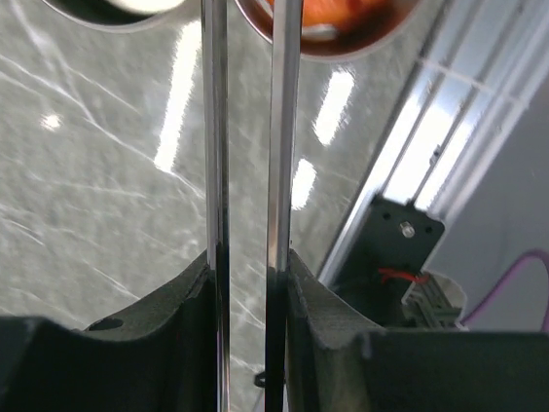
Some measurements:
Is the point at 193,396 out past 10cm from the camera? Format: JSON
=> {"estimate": false}
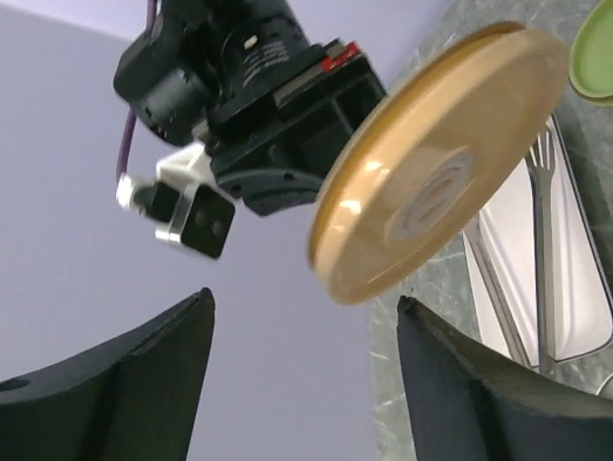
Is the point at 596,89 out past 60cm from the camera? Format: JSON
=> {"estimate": false}
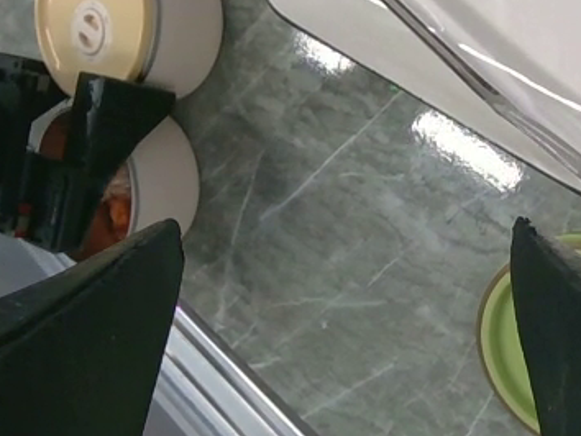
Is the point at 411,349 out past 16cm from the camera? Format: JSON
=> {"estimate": true}
